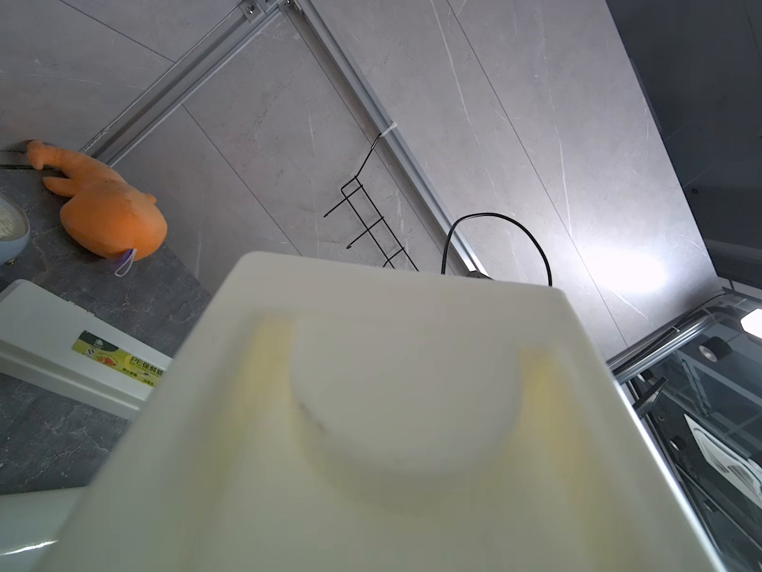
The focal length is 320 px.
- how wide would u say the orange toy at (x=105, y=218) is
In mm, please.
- 109 millimeters
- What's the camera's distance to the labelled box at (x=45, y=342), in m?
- 0.339 meters
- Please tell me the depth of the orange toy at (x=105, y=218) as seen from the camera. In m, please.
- 0.445 meters
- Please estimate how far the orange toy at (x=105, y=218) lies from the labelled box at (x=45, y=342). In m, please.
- 0.178 meters
